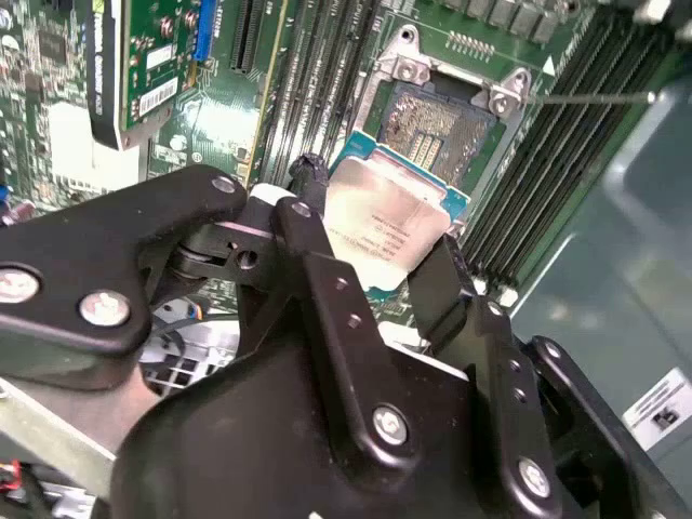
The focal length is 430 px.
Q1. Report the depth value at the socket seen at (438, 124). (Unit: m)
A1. Around 0.212 m.

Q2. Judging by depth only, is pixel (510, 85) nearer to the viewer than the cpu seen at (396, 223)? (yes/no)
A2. No.

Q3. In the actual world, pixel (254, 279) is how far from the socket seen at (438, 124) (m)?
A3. Around 0.143 m.

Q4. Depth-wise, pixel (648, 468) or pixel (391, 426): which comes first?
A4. Pixel (391, 426).

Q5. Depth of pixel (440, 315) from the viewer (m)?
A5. Around 0.136 m.

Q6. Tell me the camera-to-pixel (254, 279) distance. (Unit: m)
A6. Around 0.110 m.

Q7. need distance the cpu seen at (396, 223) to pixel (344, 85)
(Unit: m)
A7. Around 0.093 m.

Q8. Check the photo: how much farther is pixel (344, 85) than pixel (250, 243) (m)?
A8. Around 0.100 m.

